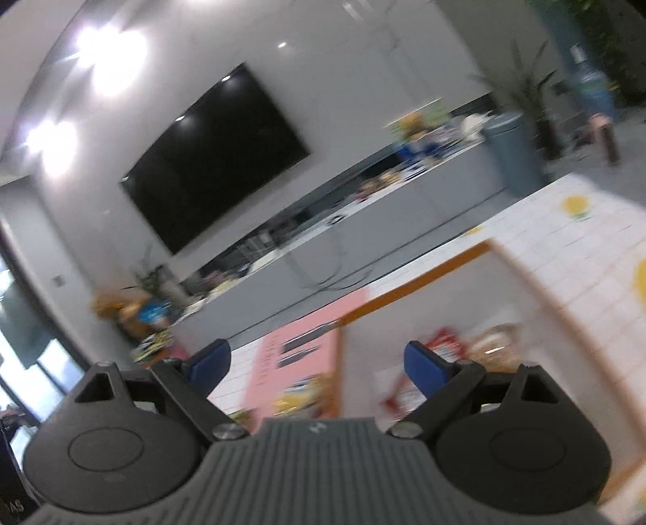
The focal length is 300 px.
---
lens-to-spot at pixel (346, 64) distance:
140 cm
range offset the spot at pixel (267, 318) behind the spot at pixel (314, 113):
34 cm
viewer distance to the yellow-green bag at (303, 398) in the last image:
38 cm
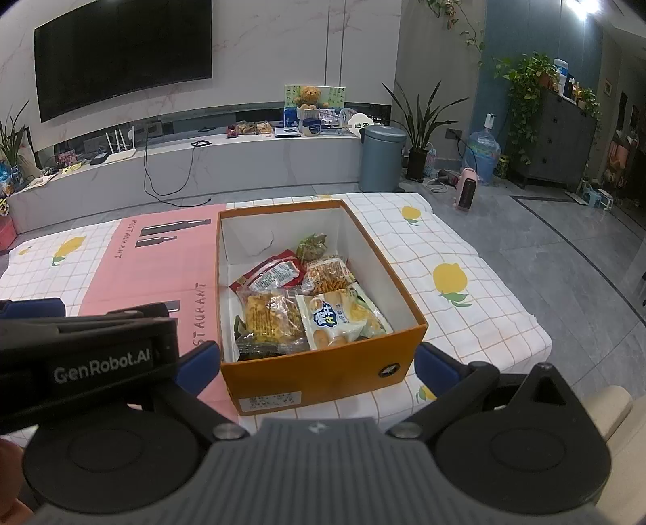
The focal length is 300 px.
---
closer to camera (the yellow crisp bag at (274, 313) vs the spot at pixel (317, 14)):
the yellow crisp bag at (274, 313)
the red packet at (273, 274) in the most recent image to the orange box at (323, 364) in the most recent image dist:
20 cm
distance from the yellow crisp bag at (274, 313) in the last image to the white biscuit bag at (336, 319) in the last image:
8 cm
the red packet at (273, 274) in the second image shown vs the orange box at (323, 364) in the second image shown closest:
the orange box
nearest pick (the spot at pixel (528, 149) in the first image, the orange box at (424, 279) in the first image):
the orange box at (424, 279) in the first image
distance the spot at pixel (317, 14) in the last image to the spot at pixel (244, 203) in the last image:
149 cm
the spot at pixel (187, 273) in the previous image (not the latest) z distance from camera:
212 cm
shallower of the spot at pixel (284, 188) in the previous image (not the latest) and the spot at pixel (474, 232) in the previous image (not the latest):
the spot at pixel (474, 232) in the previous image (not the latest)
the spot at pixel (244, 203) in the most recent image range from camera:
71 cm
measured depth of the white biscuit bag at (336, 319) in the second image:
37 cm
